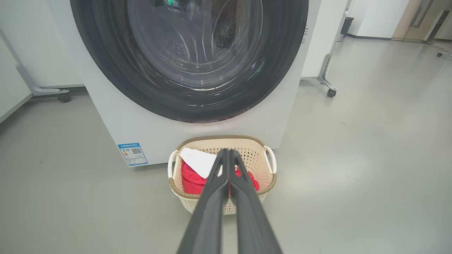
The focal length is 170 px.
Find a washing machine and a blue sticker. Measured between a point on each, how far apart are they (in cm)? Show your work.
Washing machine: pixel (189, 64), depth ≈ 45.1 cm
Blue sticker: pixel (131, 150), depth ≈ 55.2 cm
Difference in the image plane ≈ 31.8 cm
Depth difference = 55.2 − 45.1 = 10.1 cm
Straight-line distance = √(difference in the image plane² + depth difference²) = √(31.8² + 10.1²) = 33.4 cm
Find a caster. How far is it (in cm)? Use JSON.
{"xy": [332, 92], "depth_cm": 109.0}
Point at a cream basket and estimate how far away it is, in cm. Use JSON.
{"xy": [250, 146], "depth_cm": 56.1}
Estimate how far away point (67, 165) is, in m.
0.635
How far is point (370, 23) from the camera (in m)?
2.550
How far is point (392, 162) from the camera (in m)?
0.667
